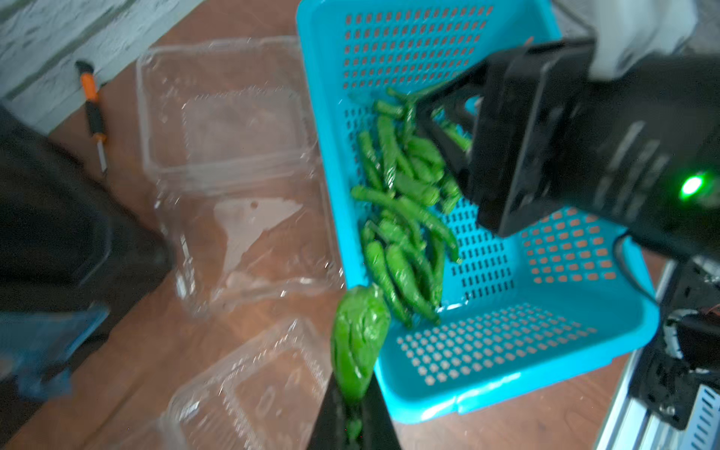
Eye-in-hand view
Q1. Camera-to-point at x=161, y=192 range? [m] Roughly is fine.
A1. 0.28

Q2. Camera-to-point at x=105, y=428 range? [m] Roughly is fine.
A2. 0.24

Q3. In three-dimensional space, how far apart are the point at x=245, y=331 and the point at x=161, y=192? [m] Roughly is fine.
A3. 0.17

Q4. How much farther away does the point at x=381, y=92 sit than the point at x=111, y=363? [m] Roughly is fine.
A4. 0.09

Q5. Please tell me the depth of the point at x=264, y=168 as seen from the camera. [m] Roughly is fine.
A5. 0.30

